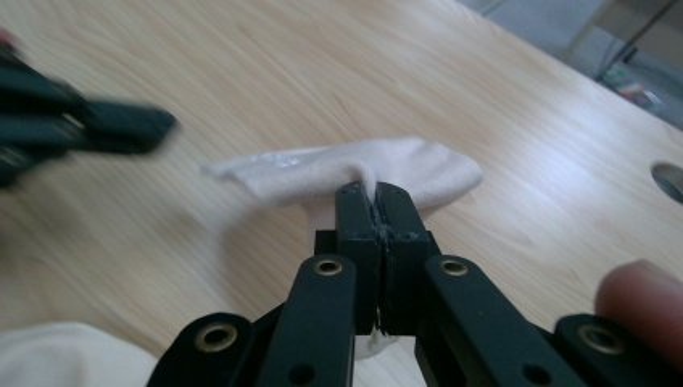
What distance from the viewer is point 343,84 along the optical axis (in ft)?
0.98

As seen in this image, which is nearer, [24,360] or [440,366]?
[440,366]

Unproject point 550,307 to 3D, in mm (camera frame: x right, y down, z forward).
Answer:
(132, 72, 219)

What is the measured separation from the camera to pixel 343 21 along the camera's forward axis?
1.150ft

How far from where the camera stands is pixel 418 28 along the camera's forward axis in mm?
368

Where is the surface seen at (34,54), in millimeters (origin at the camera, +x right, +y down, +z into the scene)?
(-227, -103, 259)

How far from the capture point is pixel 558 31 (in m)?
1.76

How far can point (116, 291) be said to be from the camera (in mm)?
181

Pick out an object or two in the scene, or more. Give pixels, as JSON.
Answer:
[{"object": "pale sock", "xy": [355, 173]}]

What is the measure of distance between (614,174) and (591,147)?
0.100ft

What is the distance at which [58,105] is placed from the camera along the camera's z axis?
0.15 metres

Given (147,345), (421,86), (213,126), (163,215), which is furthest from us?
(421,86)

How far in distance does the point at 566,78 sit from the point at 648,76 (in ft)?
5.02

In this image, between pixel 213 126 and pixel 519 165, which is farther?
pixel 519 165

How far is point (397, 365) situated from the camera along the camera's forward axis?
18.5 centimetres

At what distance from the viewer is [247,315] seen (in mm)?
186

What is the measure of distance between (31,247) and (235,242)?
106 mm

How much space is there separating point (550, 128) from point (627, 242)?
114mm
